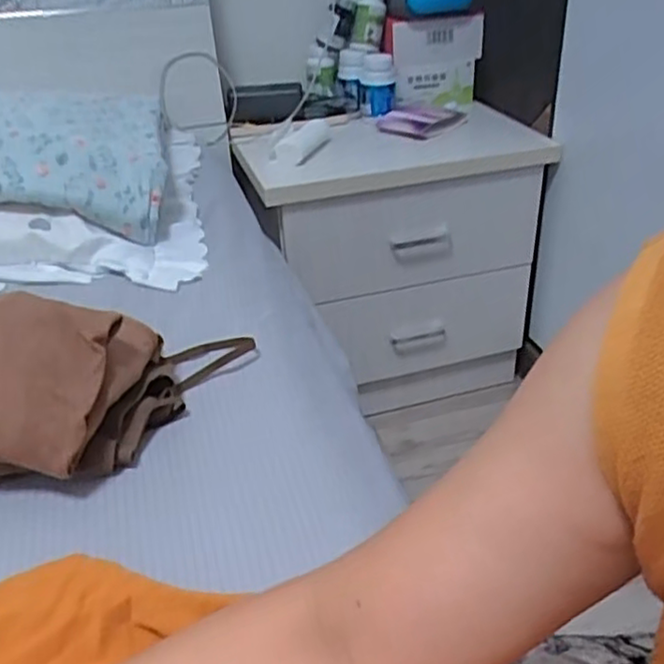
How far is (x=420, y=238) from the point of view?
109.6cm

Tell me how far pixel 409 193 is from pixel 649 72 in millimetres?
429

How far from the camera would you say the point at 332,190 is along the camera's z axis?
100.9 centimetres

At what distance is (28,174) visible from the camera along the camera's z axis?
0.746 m

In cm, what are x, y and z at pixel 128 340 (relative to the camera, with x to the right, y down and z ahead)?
(-16.0, 0.7, 54.6)

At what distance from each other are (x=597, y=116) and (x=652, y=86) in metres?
0.104

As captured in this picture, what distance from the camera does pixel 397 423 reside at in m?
1.284

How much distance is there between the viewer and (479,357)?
1.289 meters

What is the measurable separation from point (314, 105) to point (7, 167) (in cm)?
60.6

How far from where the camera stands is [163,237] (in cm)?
82.5

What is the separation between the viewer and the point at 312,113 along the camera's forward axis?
3.952ft

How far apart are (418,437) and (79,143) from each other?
76.0 cm

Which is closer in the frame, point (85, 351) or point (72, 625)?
point (72, 625)

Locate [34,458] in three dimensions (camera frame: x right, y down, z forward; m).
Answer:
(-0.196, 0.083, 0.456)

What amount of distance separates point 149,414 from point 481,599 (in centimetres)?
32.4

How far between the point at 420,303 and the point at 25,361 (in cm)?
78.9

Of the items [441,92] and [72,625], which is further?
[441,92]

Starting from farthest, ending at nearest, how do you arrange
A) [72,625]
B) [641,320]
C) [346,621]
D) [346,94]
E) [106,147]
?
[346,94] → [106,147] → [72,625] → [346,621] → [641,320]

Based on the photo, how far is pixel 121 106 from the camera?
0.985 meters

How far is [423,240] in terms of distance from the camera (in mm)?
1099

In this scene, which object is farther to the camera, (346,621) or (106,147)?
(106,147)

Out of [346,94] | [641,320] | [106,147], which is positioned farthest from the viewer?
[346,94]

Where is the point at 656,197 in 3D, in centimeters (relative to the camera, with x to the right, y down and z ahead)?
(56.4, -23.4, 118.7)
